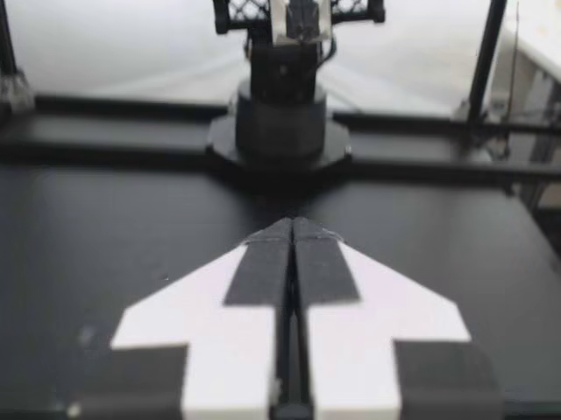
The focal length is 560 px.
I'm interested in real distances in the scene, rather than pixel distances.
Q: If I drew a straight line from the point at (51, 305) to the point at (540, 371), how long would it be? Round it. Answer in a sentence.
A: They're about 43 cm apart.
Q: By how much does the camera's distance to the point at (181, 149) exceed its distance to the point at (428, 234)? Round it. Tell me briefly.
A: Just about 12 cm.
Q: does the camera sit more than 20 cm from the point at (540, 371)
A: Yep
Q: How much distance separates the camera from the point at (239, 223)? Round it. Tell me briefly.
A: Close to 64 cm.
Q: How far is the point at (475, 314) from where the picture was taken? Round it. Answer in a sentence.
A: I'd say 53 cm.
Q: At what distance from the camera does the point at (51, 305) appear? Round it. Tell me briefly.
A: Close to 51 cm.
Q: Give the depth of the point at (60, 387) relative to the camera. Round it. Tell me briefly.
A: Estimated at 43 cm.
